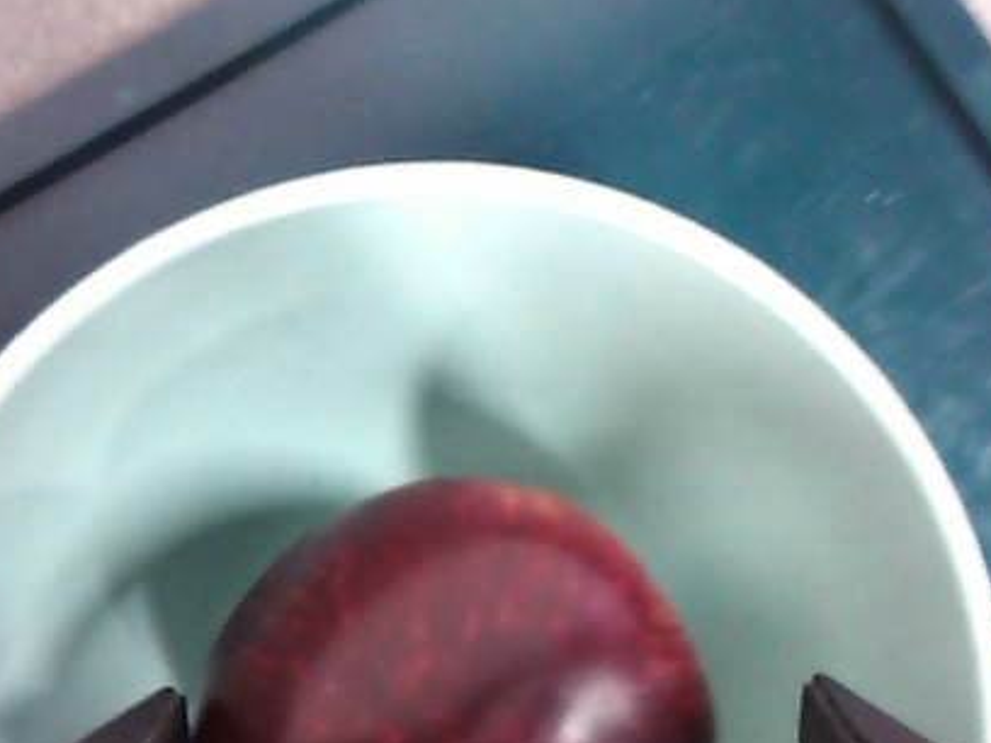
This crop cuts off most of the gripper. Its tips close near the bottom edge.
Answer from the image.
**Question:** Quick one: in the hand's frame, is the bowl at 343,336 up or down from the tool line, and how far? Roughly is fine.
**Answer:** Move 3cm up.

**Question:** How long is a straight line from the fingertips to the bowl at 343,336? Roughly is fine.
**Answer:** Around 6cm to the bowl at 343,336.

